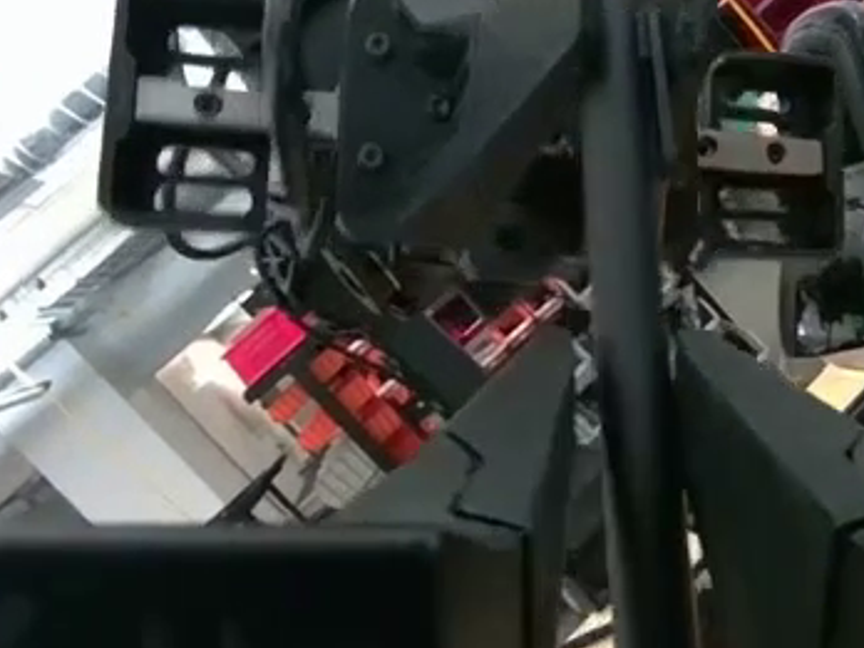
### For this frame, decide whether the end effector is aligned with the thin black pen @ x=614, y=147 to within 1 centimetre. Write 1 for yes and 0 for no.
0

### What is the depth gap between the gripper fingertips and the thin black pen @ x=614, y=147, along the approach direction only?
15 millimetres along the approach axis.

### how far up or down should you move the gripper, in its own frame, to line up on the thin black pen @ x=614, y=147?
Move the gripper 26 millimetres up.

